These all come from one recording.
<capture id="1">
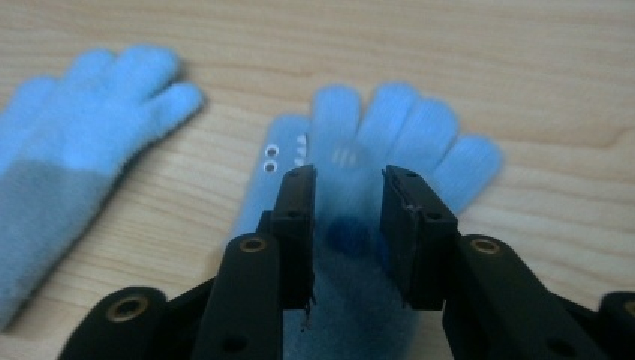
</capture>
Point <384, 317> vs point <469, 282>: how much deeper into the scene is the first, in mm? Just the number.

22

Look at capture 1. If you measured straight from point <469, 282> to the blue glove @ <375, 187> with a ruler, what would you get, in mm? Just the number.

47

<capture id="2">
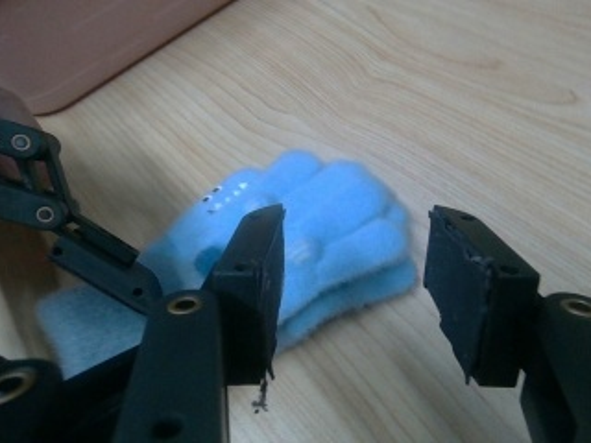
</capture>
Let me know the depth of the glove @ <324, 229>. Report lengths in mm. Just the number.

149

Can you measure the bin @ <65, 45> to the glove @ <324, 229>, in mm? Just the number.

204

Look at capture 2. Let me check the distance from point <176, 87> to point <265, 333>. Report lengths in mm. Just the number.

217

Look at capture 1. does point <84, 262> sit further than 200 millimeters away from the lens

no

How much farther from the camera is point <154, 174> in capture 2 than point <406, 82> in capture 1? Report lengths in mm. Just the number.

73

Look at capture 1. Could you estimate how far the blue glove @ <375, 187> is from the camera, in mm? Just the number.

104

